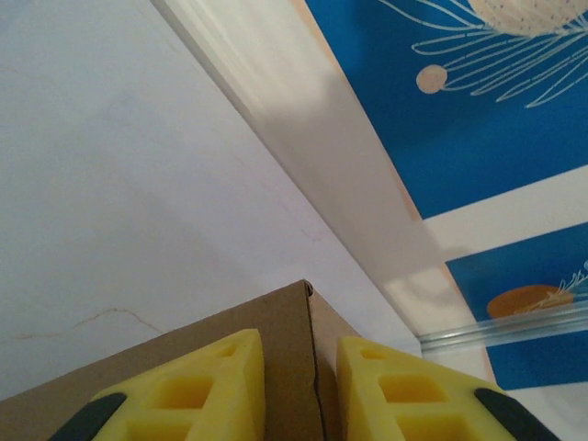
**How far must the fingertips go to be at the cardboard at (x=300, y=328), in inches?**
0.3 inches.

